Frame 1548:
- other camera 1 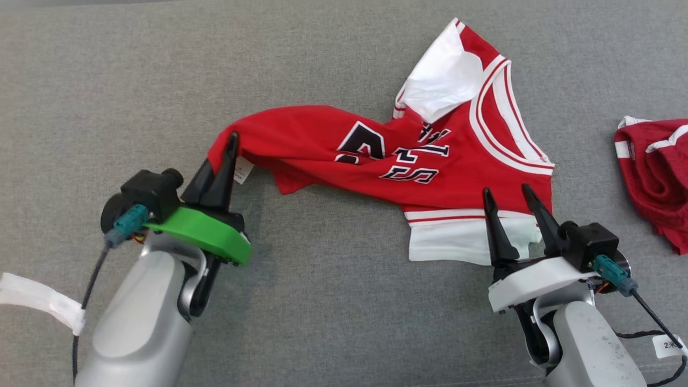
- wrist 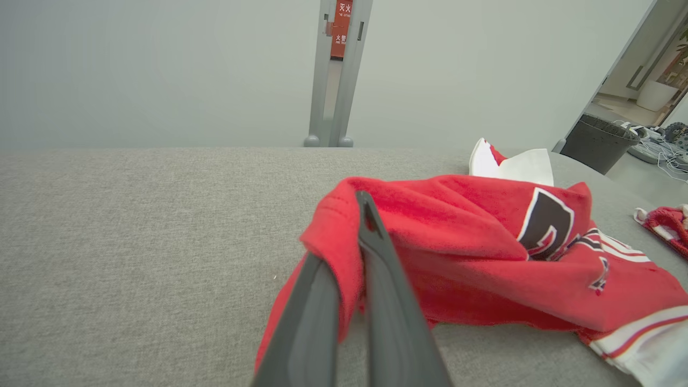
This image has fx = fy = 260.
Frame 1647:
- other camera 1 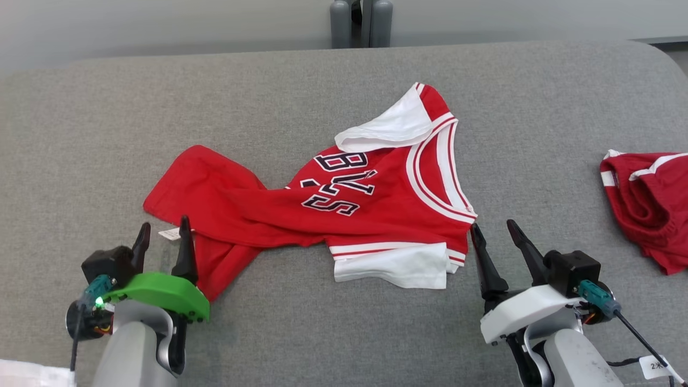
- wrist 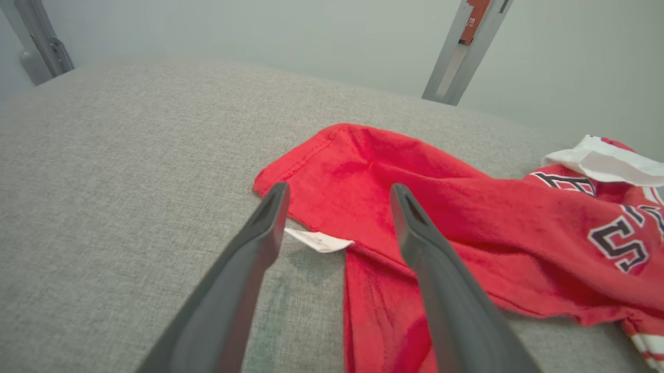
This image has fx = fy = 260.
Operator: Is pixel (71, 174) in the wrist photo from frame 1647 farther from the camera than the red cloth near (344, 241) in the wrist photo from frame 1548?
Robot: yes
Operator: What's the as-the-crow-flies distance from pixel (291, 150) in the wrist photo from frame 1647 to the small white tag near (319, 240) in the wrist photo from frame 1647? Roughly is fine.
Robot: about 0.10 m
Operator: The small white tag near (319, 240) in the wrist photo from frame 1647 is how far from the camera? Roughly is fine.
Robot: about 0.15 m
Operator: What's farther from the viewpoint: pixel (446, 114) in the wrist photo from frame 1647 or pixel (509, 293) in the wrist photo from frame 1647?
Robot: pixel (446, 114) in the wrist photo from frame 1647
